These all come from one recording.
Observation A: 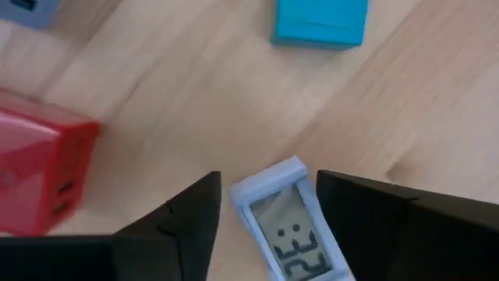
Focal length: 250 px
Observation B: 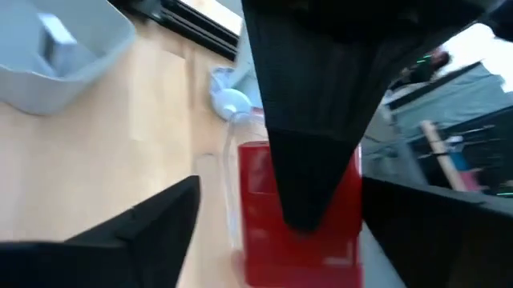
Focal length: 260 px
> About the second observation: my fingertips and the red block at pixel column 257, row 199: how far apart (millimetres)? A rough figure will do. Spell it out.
Fifteen millimetres.
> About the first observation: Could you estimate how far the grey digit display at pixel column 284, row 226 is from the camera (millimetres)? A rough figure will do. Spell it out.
One hundred fifteen millimetres.
